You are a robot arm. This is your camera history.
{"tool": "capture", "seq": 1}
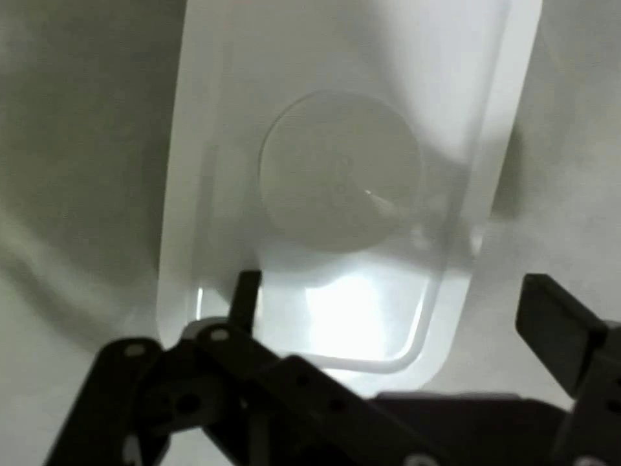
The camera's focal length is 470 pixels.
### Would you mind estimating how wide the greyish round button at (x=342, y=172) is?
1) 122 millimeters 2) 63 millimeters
2) 63 millimeters

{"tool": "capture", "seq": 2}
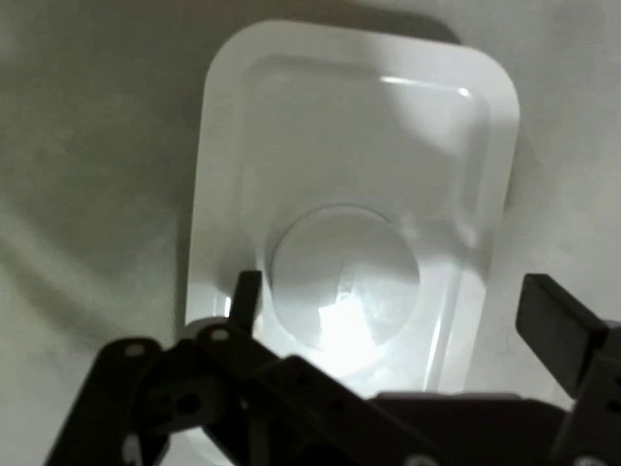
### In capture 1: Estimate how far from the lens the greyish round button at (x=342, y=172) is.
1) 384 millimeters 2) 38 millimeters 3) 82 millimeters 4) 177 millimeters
4) 177 millimeters

